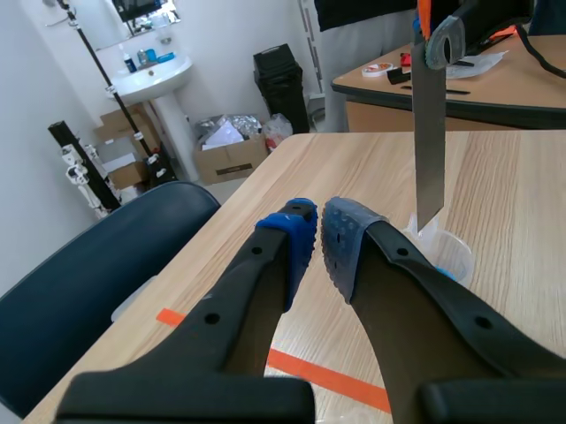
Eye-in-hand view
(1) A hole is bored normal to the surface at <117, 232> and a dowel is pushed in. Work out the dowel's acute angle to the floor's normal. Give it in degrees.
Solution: 36 deg
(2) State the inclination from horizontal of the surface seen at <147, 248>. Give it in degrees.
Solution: 61 deg
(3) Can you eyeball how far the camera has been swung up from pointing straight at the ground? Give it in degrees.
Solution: 55 deg
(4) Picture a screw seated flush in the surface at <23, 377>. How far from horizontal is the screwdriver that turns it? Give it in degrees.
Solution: 29 deg
